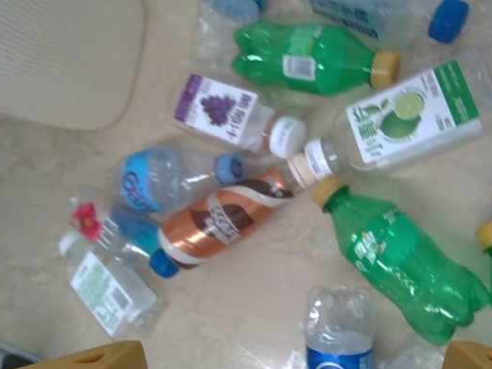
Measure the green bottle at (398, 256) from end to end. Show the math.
True span ≈ 15.8 cm
Edges: (322, 180), (467, 325)
Span in pixels = sqrt((467 - 322)^2 + (325 - 180)^2) = 205 px
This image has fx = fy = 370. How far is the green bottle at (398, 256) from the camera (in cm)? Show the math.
Depth = focal length * true span / span in pixels = 370 * 15.8 / 205 = 28.5 cm
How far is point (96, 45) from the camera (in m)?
0.422
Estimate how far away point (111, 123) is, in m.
0.496
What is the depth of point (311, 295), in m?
0.312
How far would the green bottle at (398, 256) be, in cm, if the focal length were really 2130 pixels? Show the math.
Depth = focal length * true span / span in pixels = 2130 * 15.8 / 205 = 164.2 cm
